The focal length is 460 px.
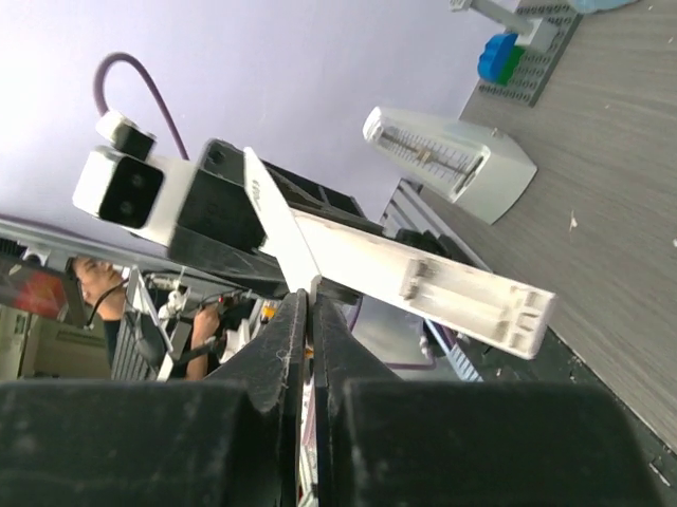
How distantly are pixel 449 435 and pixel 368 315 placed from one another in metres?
0.826

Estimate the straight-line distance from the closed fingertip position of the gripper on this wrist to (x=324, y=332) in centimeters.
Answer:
4.2

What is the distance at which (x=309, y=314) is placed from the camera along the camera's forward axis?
128 mm

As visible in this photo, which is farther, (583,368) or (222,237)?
(583,368)

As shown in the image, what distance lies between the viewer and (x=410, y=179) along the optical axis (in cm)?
85.4

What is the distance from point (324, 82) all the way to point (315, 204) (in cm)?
54.8

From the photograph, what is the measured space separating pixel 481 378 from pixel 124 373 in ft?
2.398

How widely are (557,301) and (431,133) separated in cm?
23.1

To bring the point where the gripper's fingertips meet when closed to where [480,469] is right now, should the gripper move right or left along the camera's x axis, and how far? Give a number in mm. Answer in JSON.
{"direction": "right", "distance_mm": 19}

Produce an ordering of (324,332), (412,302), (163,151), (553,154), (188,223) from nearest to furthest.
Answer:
(324,332) < (412,302) < (188,223) < (553,154) < (163,151)

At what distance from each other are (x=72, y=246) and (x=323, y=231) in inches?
27.55

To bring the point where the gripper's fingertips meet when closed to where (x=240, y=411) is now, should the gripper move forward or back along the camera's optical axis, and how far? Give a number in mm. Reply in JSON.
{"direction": "back", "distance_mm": 111}

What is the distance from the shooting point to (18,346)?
4248 millimetres

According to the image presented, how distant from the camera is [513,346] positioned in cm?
18.8

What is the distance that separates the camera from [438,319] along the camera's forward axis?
20.3 centimetres

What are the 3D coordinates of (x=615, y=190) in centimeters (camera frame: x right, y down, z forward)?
(26.8, -6.1, 45.3)

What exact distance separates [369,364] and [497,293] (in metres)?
0.120

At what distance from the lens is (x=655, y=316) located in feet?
1.274

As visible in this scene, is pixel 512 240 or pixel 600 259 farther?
pixel 512 240

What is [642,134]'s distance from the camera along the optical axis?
0.443m

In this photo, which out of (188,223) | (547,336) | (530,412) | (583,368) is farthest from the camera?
(547,336)

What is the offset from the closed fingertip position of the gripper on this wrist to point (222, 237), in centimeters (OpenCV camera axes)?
(-6.4, -2.8, 13.8)

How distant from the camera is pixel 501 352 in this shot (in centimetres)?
52.4

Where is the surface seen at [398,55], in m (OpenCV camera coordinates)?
(0.096, -0.322, 0.746)

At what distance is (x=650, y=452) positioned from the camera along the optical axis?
364 mm

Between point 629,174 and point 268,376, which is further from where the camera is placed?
point 629,174

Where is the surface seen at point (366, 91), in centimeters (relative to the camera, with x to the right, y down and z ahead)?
(4.5, -27.1, 76.5)
